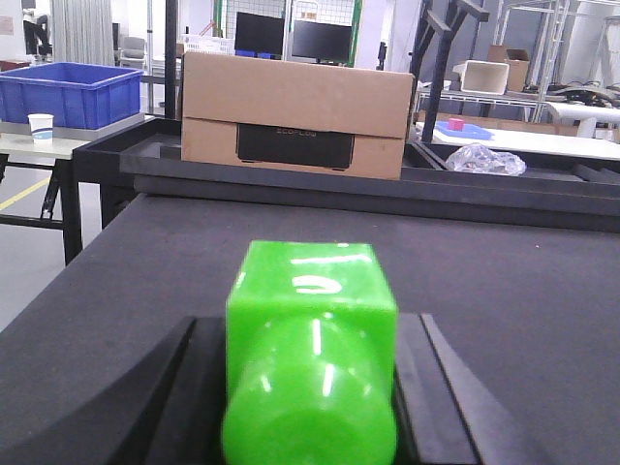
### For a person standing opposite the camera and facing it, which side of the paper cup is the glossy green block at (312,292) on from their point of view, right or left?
left

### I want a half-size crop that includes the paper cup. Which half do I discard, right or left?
right

